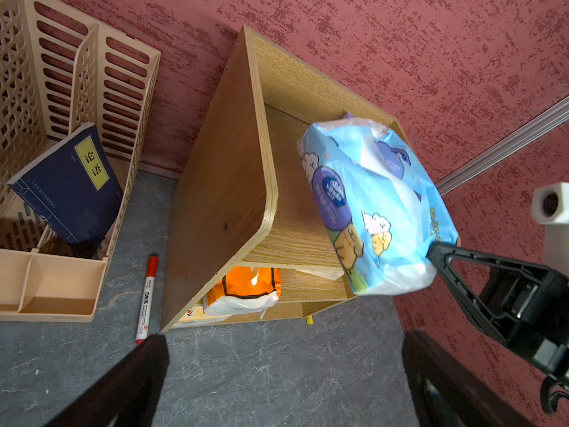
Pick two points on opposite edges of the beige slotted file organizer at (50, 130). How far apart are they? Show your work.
Real size ~ 40.3 cm
Edges: (15, 320), (73, 9)
Apparent size = sqrt((73 - 15)**2 + (320 - 9)**2) = 316 px
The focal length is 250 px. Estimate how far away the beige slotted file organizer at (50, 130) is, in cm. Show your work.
Distance from the camera = focal length * real size / apparent size = 250 * 40.3 / 316 = 31.9 cm
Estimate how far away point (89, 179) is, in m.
0.405
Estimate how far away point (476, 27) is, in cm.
44.3
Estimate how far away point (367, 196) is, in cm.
21.1
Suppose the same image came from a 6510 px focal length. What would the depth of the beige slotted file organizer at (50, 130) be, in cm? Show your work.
Distance from the camera = focal length * real size / apparent size = 6510 * 40.3 / 316 = 830.2 cm
